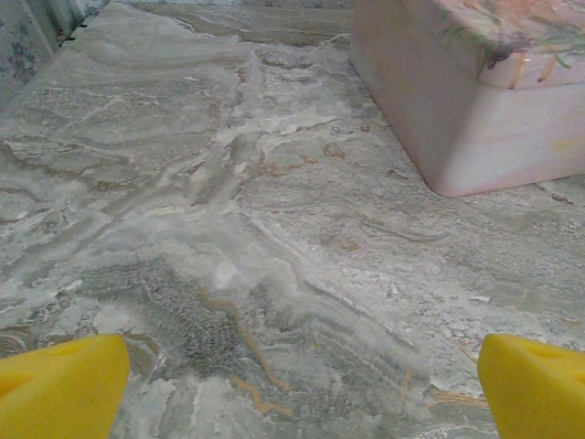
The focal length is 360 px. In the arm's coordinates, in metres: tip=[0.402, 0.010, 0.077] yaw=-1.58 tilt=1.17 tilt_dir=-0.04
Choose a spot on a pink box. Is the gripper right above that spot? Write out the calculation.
Pink box: at (476, 81)
Where the gripper would land: (289, 410)
Error right in the picture ≈ 0.080 m
Error up in the picture ≈ 0.115 m
Picture right, in the arm's axes = (cos(yaw), sin(yaw)) = (cos(-1.58), sin(-1.58)) = (-0.009, -1.000)
Picture up, in the arm's axes = (-sin(yaw), cos(yaw)) = (1.000, -0.009)
Move = error right · picture right + error up · picture up = 0.080 · (-0.009, -1.000) + 0.115 · (1.000, -0.009) = (0.114, -0.081) m
Goal = tip + move = (0.402, 0.010) + (0.114, -0.081) = (0.516, -0.071) m
Distance to move = √(0.114² + (-0.081)²) = 0.140 m
Lined up (within 0.02 m)? 0.140 ≥ 0.02, so no
